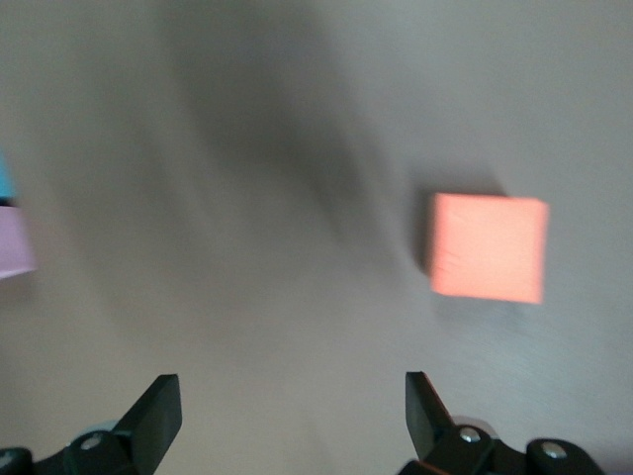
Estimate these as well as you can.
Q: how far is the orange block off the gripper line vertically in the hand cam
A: 5.2 cm up
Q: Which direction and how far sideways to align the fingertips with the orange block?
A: 11.7 cm right
